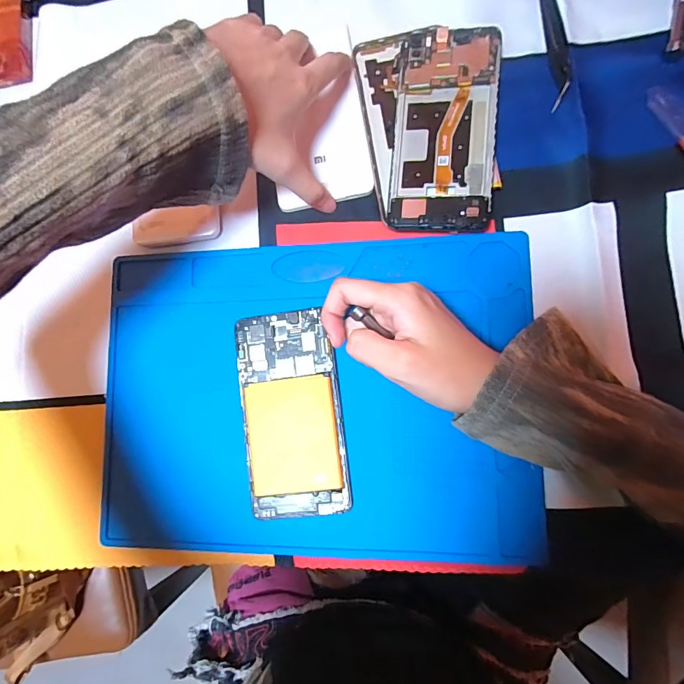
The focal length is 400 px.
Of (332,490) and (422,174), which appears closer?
(332,490)

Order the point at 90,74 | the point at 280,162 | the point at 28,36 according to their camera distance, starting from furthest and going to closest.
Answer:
the point at 28,36
the point at 280,162
the point at 90,74

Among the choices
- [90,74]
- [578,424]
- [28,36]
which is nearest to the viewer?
[90,74]

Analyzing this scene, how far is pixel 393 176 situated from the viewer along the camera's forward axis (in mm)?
302

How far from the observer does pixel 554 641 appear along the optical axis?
0.386m

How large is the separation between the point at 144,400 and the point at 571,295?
326 millimetres

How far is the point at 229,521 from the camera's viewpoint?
0.949 feet

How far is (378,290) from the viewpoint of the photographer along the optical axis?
0.239 metres

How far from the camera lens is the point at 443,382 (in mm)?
227

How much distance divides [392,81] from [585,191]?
16.6 centimetres

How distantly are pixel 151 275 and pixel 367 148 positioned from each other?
19.8 cm

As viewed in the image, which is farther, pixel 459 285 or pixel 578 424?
pixel 459 285

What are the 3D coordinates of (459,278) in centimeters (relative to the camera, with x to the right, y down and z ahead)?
(8.5, -4.5, 29.8)

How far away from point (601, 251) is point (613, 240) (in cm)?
1.2

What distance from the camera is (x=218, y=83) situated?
0.702 ft

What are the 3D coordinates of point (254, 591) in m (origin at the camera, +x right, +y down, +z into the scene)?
(-0.100, 0.283, 0.429)

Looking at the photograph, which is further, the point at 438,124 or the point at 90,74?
the point at 438,124

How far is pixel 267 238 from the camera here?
0.319 metres

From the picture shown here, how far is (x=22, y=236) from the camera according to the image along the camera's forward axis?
0.187 m

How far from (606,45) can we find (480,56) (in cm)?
9.3

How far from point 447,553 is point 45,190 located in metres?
0.315

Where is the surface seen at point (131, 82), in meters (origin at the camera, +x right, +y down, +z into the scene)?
(-0.100, -0.122, 0.194)

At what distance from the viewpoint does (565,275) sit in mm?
290
